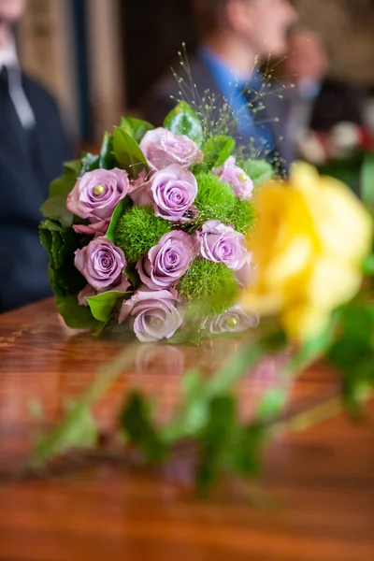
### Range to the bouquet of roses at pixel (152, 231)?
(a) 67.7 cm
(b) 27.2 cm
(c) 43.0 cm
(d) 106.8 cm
(d)

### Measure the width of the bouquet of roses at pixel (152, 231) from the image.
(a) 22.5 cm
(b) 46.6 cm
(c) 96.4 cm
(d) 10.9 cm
(a)

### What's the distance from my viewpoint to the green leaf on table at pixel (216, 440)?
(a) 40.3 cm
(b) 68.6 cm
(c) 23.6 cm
(b)

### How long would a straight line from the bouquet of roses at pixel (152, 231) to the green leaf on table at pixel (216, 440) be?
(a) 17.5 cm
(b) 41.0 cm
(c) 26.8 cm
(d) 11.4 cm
(b)

